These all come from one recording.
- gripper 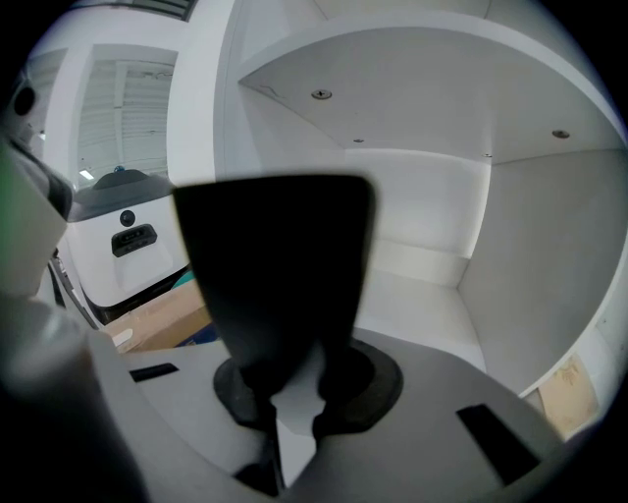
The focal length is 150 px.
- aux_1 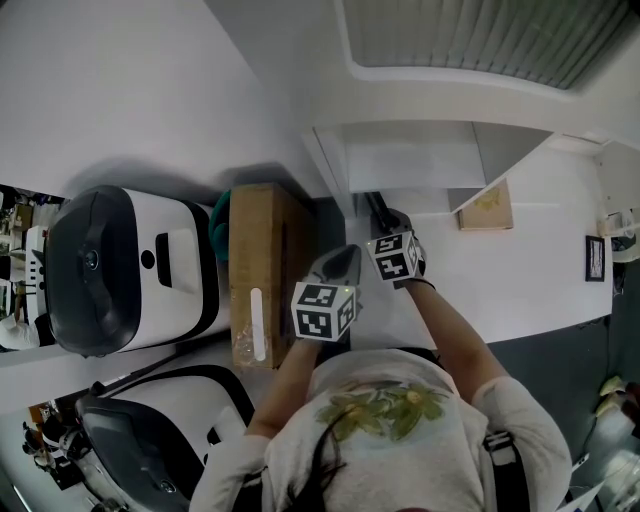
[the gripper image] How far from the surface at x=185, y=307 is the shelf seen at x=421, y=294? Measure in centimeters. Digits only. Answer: 53.1
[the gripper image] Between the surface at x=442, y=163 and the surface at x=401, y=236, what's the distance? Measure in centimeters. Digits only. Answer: 15.1
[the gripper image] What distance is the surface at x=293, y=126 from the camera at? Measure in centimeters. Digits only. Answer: 11.0
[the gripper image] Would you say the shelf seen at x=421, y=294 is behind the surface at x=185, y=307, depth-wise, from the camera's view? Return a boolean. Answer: False
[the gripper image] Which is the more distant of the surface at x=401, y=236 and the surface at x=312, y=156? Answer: surface at x=401, y=236
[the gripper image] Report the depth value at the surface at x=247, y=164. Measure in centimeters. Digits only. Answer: 8.8
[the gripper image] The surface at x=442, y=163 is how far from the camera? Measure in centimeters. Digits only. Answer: 18.3
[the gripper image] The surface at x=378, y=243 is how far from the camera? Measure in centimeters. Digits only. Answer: 28.3
